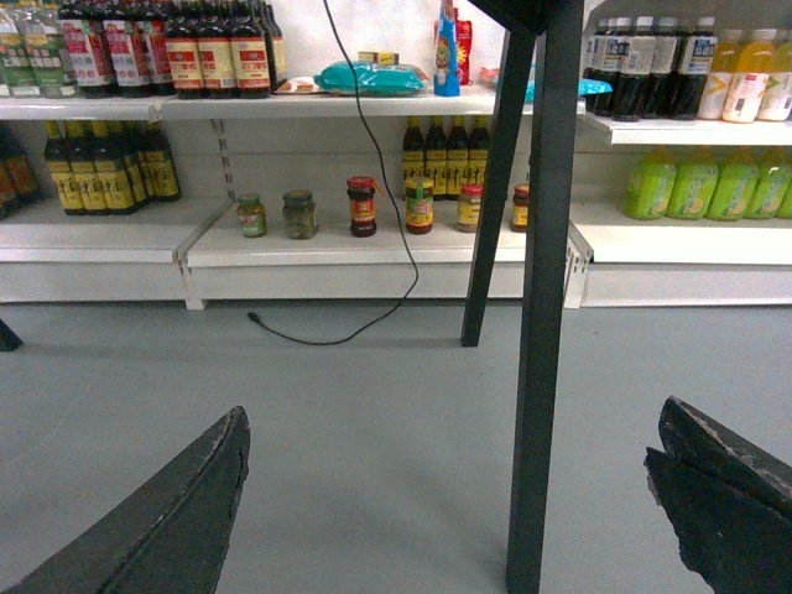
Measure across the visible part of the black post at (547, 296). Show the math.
True size ~ 4.0 cm
Edge pixels: (525, 295), (563, 298)
Size in the image = sqrt((563 - 525)**2 + (298 - 295)**2) = 38 px
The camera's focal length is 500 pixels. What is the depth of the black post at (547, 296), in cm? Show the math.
Depth = focal length * true size / size in the image = 500 * 4.0 / 38 = 52.6 cm
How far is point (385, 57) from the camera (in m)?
1.195
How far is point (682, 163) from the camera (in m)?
1.250
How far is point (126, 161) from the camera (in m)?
1.338
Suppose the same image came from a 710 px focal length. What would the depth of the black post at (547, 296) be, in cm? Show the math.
Depth = focal length * true size / size in the image = 710 * 4.0 / 38 = 74.7 cm
